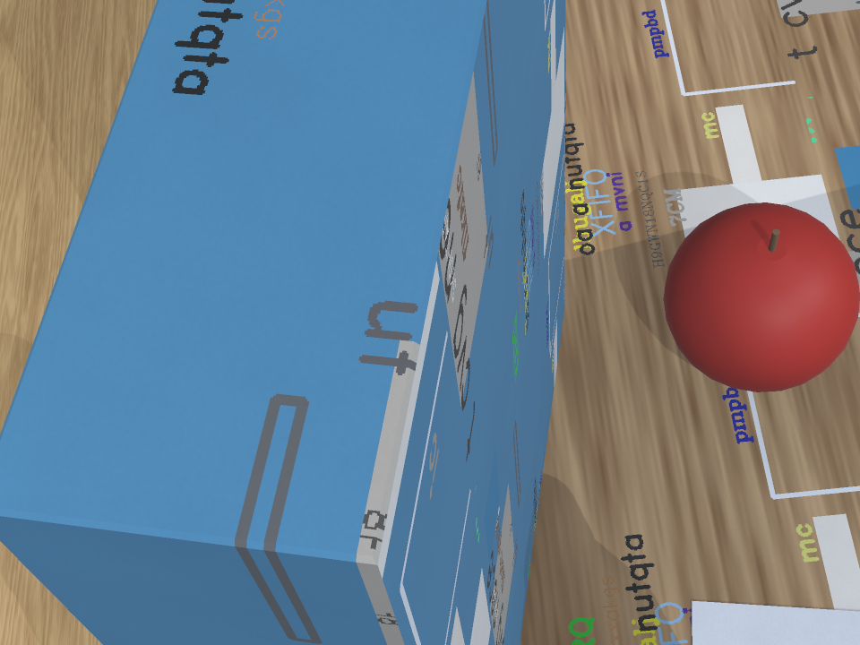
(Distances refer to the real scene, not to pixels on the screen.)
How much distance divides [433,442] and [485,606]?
0.122m

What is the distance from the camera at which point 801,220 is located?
1.522 ft

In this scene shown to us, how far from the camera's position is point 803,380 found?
46.8cm

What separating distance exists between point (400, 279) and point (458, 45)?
0.147ft

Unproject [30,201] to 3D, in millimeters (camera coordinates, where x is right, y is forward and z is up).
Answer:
(-432, 1424, 131)

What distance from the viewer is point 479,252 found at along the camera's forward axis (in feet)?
0.784

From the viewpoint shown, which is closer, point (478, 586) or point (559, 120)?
point (478, 586)

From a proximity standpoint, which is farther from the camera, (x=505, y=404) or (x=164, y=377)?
(x=505, y=404)

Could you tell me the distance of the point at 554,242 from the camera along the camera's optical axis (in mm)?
431

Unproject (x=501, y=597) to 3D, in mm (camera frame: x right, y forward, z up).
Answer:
(19, 359, -75)

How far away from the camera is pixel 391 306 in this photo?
186 millimetres

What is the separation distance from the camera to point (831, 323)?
453 millimetres

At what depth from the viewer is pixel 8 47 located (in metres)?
1.544

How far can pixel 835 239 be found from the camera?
1.528ft

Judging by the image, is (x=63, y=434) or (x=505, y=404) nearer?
(x=63, y=434)

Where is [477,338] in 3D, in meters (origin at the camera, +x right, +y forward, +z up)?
(0.009, 0.249, -0.003)

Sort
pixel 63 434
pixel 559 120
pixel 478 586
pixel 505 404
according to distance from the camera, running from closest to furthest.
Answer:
1. pixel 63 434
2. pixel 478 586
3. pixel 505 404
4. pixel 559 120

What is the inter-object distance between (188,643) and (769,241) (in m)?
0.297

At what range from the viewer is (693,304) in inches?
18.18

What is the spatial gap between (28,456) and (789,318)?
1.059ft

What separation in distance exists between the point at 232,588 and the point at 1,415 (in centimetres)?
117.3

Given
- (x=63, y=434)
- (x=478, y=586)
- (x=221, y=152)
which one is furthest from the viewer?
(x=478, y=586)
